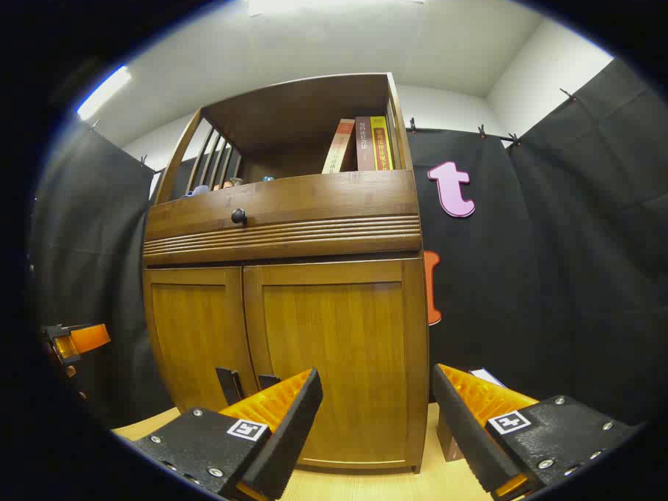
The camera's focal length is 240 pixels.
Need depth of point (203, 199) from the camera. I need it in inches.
15.8in

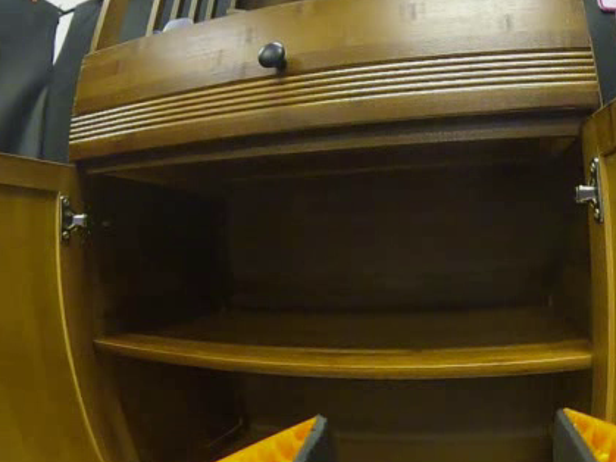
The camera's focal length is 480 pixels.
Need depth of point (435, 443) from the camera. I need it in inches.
28.1in

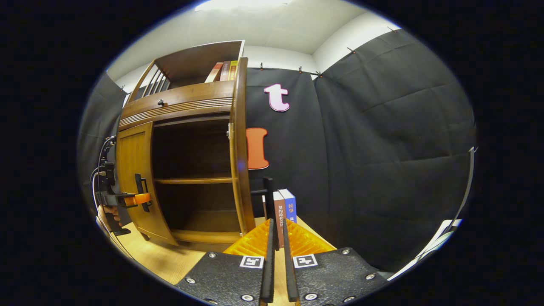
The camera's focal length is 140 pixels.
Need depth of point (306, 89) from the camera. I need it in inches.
41.9in

